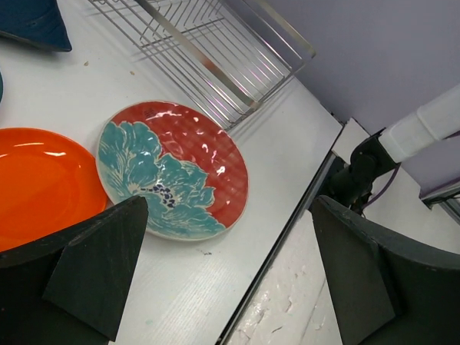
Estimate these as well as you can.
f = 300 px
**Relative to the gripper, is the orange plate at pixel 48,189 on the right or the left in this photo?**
left

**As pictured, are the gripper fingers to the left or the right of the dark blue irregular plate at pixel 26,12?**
right

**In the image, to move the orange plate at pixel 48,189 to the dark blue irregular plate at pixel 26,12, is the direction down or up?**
up

